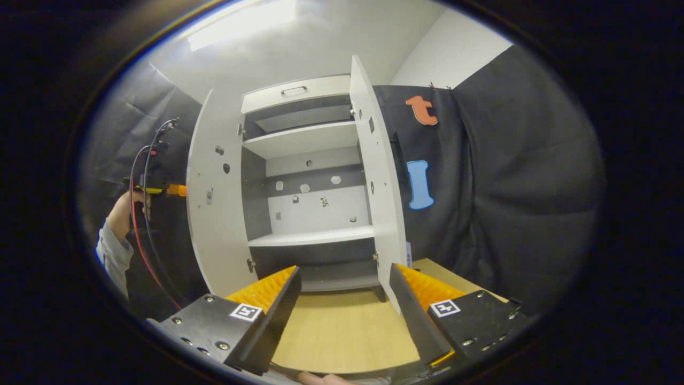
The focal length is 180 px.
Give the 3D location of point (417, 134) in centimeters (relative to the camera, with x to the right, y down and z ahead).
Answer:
(43.3, -41.0, 87.1)

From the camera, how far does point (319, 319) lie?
0.469 meters

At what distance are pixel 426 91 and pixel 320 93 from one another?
81.8cm

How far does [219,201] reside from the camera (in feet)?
1.455

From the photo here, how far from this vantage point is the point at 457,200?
0.846 meters

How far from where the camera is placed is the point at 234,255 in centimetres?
46.3

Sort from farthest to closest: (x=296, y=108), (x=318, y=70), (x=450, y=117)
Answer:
1. (x=318, y=70)
2. (x=450, y=117)
3. (x=296, y=108)

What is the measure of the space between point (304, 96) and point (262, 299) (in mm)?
729

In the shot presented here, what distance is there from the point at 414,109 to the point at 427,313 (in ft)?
3.712

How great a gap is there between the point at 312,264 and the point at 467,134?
4.196 feet

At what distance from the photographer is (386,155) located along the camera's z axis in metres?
0.309

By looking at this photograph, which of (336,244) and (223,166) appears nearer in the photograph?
(223,166)

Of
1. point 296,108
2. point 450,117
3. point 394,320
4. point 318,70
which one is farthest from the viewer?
point 318,70

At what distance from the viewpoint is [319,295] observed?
0.648 m

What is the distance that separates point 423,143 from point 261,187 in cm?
91.9

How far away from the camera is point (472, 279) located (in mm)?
769

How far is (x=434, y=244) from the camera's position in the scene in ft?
2.890

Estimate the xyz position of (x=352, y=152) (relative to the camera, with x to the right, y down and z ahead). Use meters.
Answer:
(0.047, -0.249, 0.829)

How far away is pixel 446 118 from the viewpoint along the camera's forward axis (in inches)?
32.97

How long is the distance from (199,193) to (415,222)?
0.983m

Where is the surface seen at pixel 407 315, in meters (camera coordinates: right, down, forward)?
(0.044, 0.092, 0.085)

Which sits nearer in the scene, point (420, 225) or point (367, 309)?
point (367, 309)

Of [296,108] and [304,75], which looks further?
[304,75]
